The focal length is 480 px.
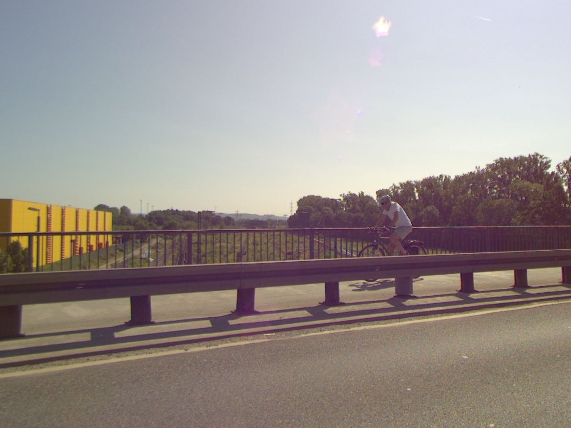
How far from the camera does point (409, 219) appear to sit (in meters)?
9.76

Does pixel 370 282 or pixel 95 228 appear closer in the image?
pixel 95 228

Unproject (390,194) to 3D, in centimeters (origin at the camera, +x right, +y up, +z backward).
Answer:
(214, 38, -970)

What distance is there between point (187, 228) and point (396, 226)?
3.98 metres

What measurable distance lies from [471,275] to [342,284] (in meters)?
2.82

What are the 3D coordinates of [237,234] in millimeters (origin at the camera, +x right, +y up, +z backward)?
(-903, -387, -9355)

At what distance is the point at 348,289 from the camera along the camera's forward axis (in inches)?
316

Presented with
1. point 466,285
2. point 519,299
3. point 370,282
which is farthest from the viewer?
point 370,282

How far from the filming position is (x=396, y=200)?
9.74m

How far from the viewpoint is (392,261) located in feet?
23.6

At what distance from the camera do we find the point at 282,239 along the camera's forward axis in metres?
9.67

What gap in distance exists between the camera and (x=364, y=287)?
812 centimetres

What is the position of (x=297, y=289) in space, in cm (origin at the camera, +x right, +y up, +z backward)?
(21, -118, -797)

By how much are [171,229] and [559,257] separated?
7.13m

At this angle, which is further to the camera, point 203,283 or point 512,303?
point 512,303

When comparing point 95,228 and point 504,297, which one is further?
point 95,228

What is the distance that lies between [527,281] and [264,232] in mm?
5011

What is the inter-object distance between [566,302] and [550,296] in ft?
1.65

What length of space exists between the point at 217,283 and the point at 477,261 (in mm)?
4431

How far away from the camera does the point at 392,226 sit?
31.0ft

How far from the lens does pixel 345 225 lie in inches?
402

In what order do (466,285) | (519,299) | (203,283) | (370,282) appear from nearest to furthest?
(203,283)
(519,299)
(466,285)
(370,282)

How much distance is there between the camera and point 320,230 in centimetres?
1005
